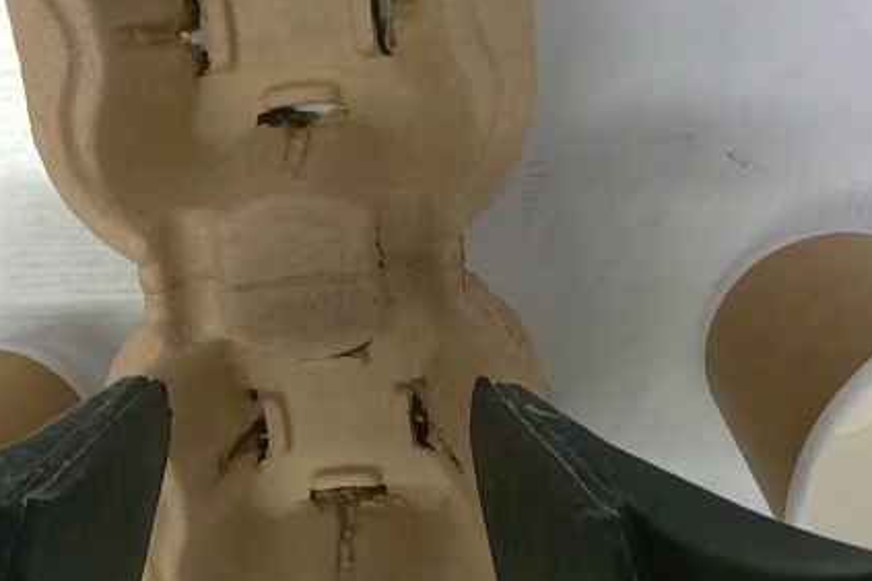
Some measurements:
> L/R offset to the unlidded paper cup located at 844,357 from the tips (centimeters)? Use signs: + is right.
10.1
